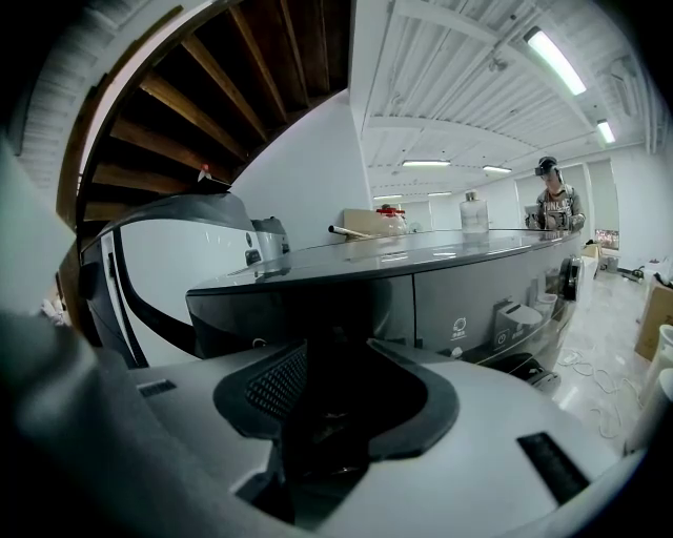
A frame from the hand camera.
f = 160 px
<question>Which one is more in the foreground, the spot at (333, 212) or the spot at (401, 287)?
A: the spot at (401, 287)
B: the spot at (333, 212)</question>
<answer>A</answer>
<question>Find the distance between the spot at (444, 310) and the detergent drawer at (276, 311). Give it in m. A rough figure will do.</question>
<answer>0.1 m</answer>
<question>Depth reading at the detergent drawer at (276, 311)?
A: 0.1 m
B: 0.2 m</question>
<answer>A</answer>
